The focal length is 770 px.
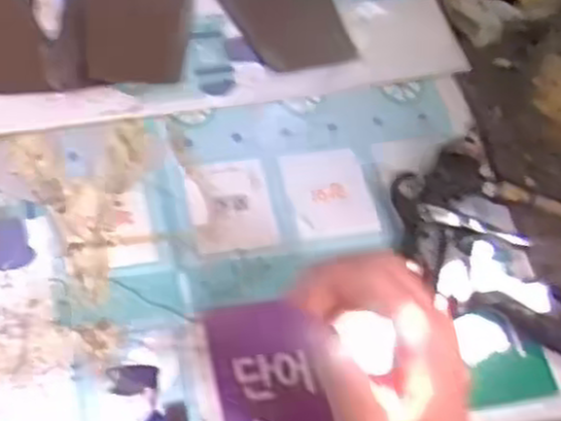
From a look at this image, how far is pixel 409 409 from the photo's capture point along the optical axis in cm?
39.2

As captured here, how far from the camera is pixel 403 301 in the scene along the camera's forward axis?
0.404 metres

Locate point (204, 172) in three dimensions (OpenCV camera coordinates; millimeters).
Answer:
(-53, -26, 525)

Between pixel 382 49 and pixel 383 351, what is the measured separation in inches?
10.54

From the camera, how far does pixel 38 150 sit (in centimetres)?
49.7

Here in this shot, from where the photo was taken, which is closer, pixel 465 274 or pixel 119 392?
pixel 119 392

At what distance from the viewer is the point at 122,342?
464 mm

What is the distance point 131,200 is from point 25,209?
0.230 feet

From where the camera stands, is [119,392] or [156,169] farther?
[156,169]

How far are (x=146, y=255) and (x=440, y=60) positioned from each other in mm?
266

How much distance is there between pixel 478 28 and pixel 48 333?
39.0cm

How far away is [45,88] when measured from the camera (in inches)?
20.18

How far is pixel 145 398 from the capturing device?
0.454 metres

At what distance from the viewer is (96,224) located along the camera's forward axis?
1.603ft

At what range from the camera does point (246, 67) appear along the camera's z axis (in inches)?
22.17

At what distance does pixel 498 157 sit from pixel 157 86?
0.817 ft

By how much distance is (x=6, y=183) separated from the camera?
48.3 cm

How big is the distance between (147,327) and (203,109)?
0.164m

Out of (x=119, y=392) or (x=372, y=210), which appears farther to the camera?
(x=372, y=210)

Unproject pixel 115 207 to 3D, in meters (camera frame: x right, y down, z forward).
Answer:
(-0.109, -0.002, 0.497)

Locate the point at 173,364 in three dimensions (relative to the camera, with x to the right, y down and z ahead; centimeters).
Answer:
(-6.5, 9.2, 46.5)
